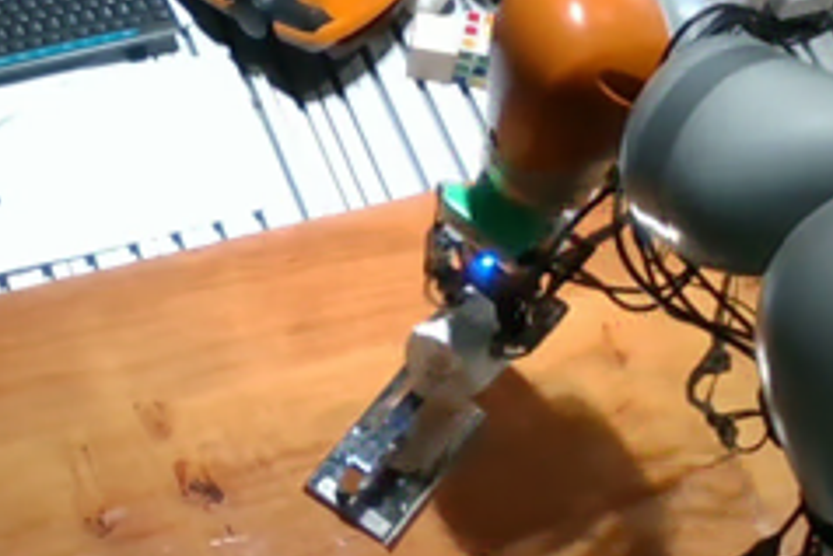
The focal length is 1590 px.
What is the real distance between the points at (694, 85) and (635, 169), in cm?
6.3
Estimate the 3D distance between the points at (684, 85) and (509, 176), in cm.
26.0
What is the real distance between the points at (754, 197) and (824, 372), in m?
0.170
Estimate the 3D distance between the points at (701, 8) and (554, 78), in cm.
13.3
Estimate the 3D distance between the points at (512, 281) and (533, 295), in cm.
3.7
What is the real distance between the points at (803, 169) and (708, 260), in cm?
8.7
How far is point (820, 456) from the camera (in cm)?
82.6
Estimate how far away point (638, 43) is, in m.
1.075
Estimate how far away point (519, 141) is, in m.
1.156
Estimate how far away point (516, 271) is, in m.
1.318
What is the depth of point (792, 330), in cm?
79.6
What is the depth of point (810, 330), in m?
0.787
